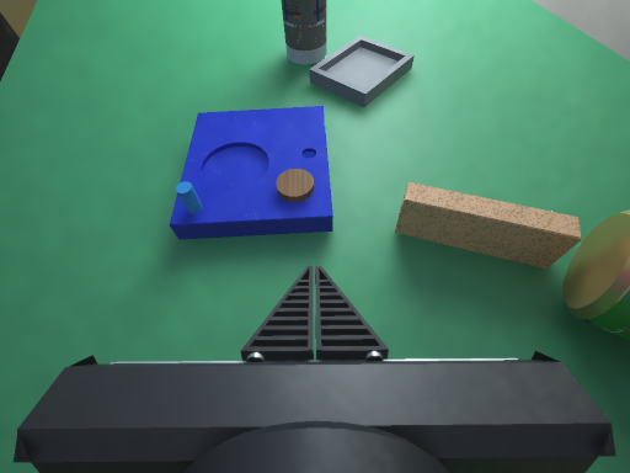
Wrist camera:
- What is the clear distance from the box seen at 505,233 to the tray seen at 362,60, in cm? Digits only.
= 13.4
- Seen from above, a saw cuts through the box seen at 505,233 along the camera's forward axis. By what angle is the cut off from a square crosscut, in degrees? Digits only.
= 18
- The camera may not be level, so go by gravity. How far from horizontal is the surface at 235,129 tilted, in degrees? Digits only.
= 0
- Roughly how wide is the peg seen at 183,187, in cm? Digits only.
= 1.1
